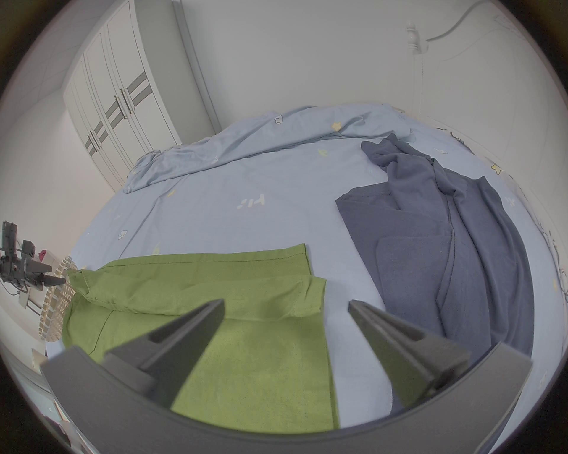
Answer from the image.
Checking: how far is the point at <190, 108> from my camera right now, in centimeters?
approximately 94.0 centimeters
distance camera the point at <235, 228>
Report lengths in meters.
approximately 0.226 meters
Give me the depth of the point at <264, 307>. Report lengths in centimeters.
approximately 13.2 centimeters
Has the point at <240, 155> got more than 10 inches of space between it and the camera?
yes
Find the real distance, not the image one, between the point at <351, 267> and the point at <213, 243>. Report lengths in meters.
approximately 0.187 meters
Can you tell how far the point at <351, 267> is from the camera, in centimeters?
approximately 15.2 centimeters
